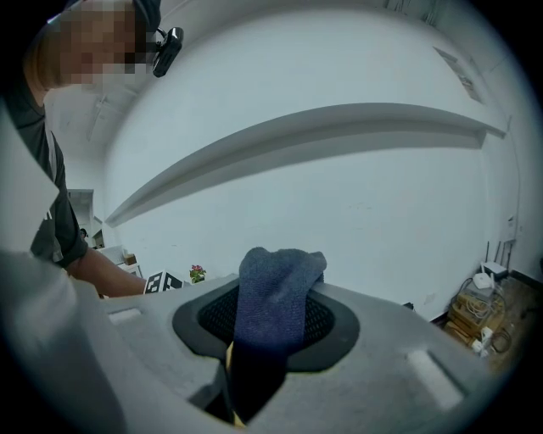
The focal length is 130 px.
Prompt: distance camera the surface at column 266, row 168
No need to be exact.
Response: Maybe 25in.

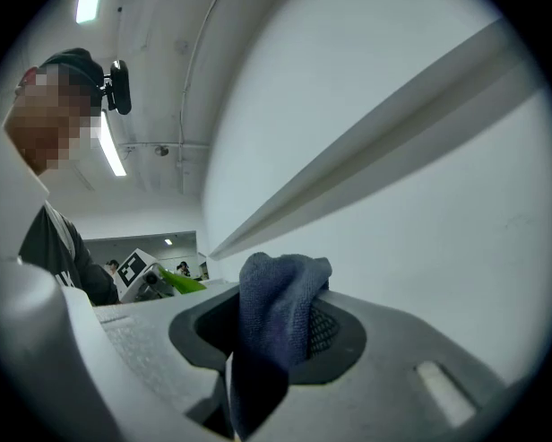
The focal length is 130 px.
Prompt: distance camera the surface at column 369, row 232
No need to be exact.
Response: Maybe 17in.

